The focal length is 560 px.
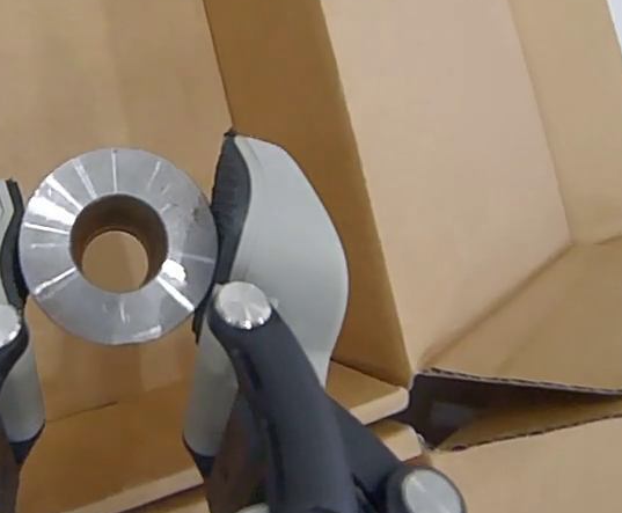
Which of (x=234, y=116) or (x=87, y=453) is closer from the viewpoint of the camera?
(x=87, y=453)

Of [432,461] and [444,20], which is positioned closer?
[432,461]

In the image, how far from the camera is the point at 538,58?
0.342 metres

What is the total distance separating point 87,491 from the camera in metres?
0.144

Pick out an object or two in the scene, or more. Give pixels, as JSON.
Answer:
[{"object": "ring", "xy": [172, 276]}]

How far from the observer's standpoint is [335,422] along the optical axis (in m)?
0.083

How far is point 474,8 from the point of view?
0.929 ft

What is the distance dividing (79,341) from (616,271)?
24.3 cm

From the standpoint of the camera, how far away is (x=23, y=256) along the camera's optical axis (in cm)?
9.9

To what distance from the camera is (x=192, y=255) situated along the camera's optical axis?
11.3 centimetres

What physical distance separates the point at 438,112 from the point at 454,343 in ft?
0.271

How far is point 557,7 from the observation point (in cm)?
34.8

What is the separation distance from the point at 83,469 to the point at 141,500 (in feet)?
0.077

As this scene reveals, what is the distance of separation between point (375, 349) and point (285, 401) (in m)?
0.116

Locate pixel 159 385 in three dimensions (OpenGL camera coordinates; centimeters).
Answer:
(-5.8, -5.0, -21.2)

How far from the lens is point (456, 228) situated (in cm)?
21.8

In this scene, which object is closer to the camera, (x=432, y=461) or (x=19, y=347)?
(x=19, y=347)

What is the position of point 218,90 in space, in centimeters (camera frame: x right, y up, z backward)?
(-3.7, 6.8, -22.3)
